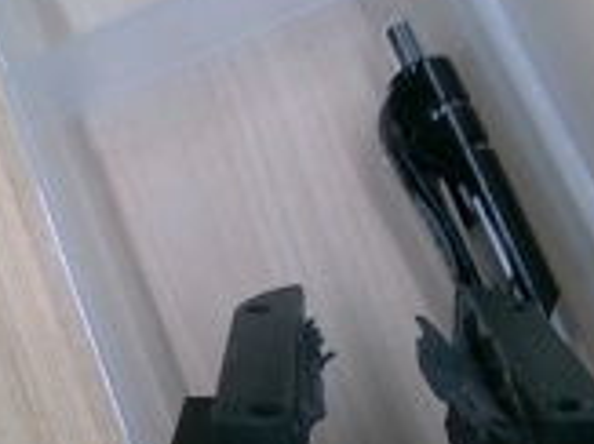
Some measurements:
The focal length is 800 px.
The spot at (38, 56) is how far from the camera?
15.0 centimeters
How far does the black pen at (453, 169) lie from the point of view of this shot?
12.8 centimeters
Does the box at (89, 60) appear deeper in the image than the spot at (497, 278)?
Yes
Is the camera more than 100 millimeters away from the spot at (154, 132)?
Yes
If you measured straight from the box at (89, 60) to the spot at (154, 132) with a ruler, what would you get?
1.9 centimeters
